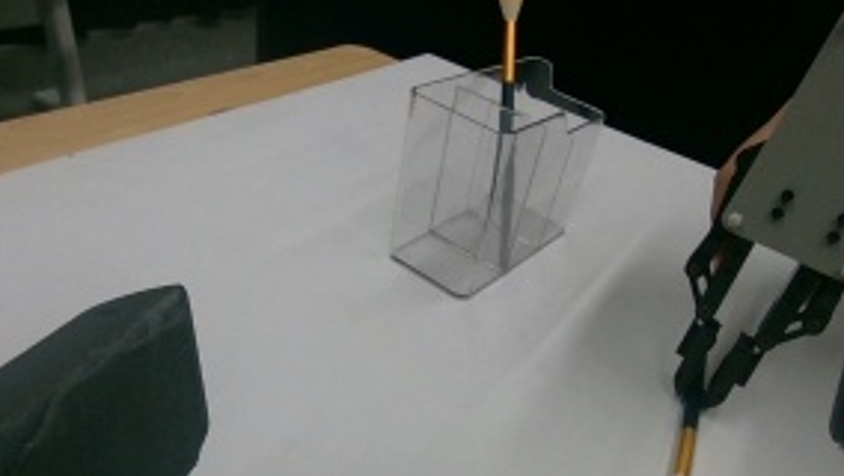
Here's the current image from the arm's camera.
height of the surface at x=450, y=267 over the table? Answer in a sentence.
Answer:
The surface at x=450, y=267 is 15 mm above the table.
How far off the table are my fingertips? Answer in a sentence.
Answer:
The fingertips are 158 mm off the table.
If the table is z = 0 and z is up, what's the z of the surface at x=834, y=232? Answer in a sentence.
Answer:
Relative to the table, the height of the surface at x=834, y=232 is 112 mm.
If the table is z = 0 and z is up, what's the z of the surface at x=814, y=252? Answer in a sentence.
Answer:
Relative to the table, the height of the surface at x=814, y=252 is 101 mm.
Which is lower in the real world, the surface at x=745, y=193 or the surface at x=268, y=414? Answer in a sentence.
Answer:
Of the surface at x=745, y=193 and the surface at x=268, y=414, the surface at x=268, y=414 is lower.
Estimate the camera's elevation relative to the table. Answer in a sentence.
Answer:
The lens's height over the table is 222 mm.
